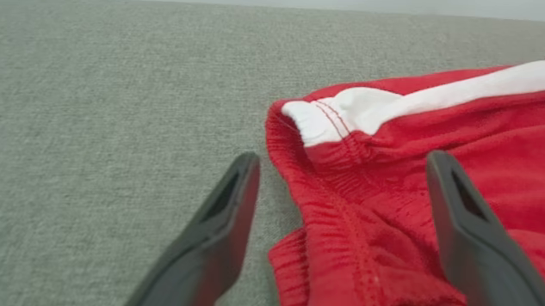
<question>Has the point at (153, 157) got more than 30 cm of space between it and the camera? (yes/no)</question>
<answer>No</answer>
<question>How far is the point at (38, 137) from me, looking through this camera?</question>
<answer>16.3 cm</answer>
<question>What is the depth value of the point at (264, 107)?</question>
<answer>17.8 cm</answer>
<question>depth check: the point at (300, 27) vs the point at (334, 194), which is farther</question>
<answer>The point at (300, 27)</answer>
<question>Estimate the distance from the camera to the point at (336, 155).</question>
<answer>13.5 cm</answer>
